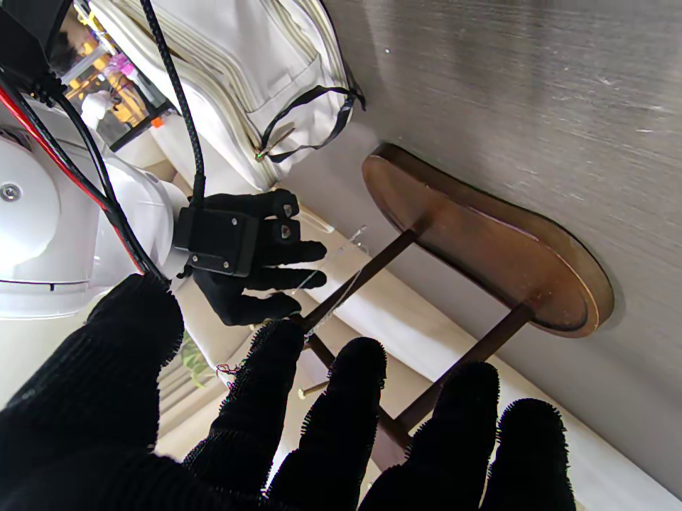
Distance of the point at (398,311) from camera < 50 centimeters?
No
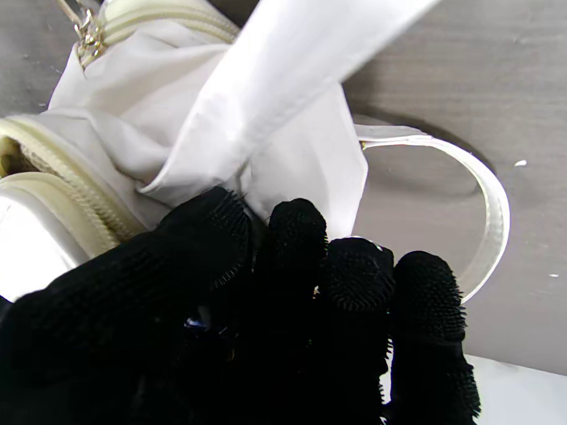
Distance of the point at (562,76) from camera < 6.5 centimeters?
No
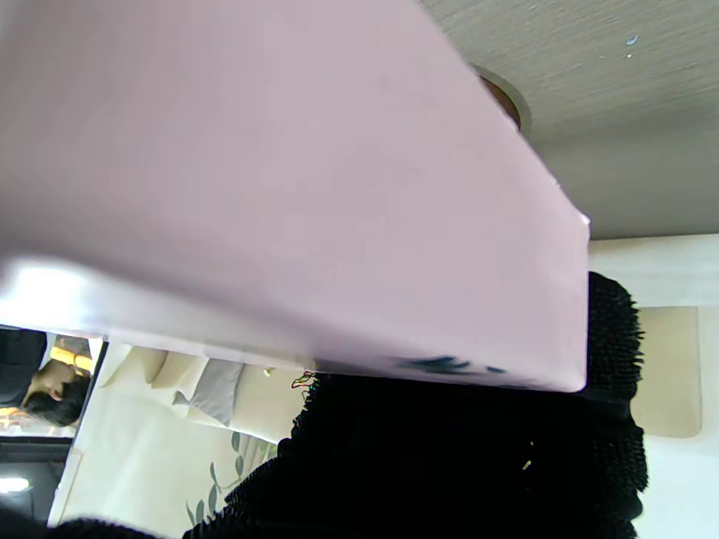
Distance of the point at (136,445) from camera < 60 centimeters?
No
